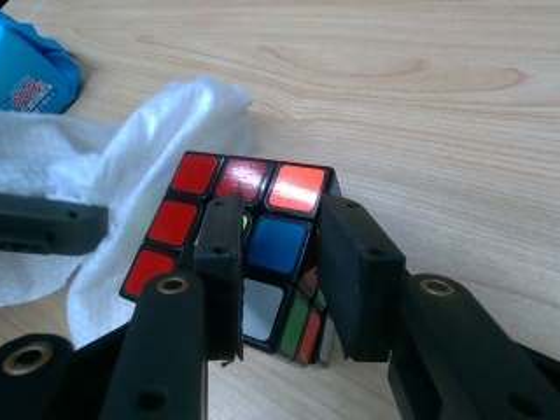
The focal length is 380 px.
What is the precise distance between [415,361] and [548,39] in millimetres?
176

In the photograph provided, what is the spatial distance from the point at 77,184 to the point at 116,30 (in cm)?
23.1

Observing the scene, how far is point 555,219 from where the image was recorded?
0.144 m

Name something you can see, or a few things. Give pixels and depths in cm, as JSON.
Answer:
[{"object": "cube", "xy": [251, 254], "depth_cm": 9.6}]

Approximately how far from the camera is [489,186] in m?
0.156

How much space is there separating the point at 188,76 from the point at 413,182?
0.161 metres

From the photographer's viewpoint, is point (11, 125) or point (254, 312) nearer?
point (254, 312)

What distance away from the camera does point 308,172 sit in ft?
0.326

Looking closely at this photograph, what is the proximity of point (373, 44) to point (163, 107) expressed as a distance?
12.7 centimetres

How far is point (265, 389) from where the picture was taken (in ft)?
0.471

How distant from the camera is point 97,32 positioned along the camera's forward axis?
1.024 feet

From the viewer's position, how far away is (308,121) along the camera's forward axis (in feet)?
0.646

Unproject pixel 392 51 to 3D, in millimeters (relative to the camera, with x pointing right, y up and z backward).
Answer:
(58, 82, -202)

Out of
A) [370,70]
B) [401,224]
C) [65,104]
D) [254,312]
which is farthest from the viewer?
[65,104]

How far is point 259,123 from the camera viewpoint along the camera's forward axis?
0.677 ft

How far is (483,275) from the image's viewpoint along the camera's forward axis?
142 mm

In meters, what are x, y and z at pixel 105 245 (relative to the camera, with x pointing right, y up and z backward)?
(-0.066, -0.014, -0.138)

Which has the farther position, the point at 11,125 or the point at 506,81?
the point at 506,81
